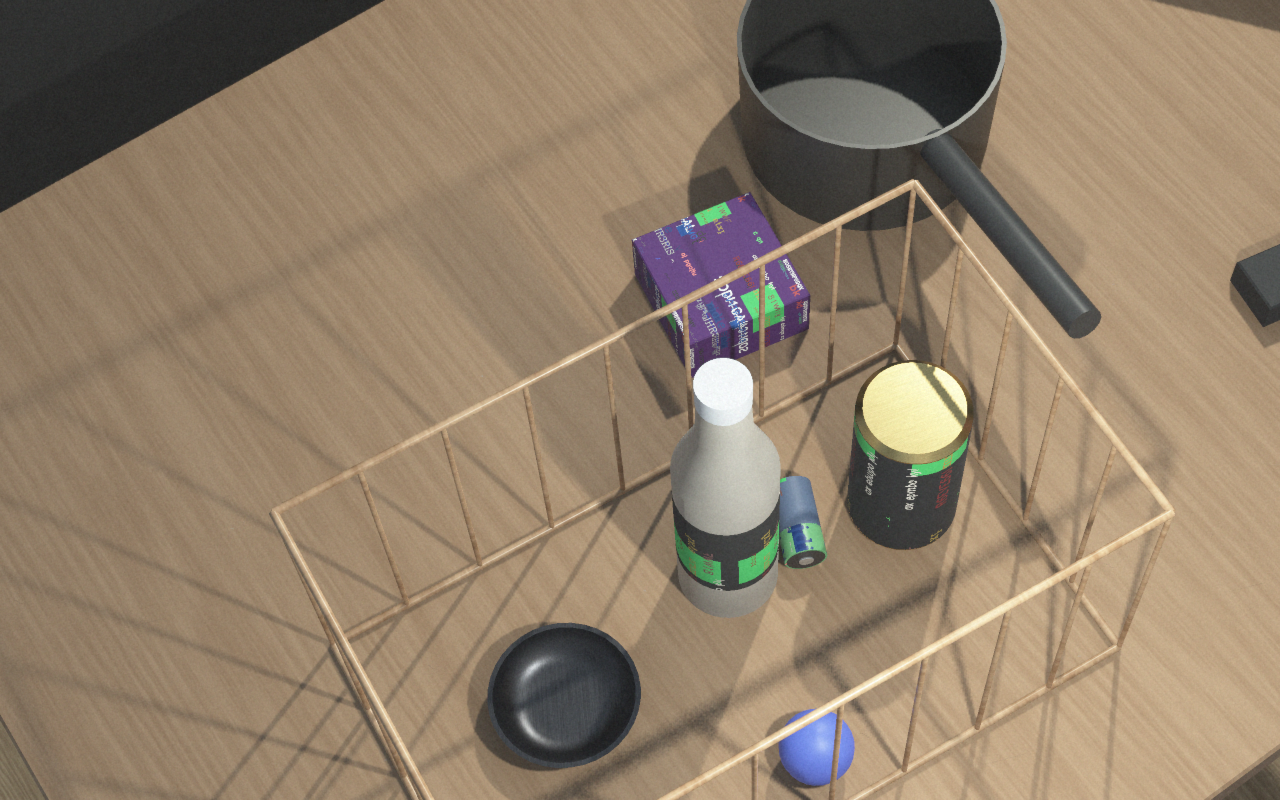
Measured from the camera, the point at <704, 86> is 1.45 m away.
Of the two, the bowl at pixel <564, 695> and the pot at pixel <881, 100>, the farther is the pot.
The camera sees the box at pixel <709, 257> at a depth of 1.33 m.
Seen from the camera, the ball at pixel <816, 750> lies at a depth of 1.17 m.
In this image, the depth of the point at <634, 460> is roughly 1.31 m.
Relative to the camera, the point at <760, 327> sits at a depth of 1.22 m.
The camera depth at the point at <674, 776> is 1.21 m.
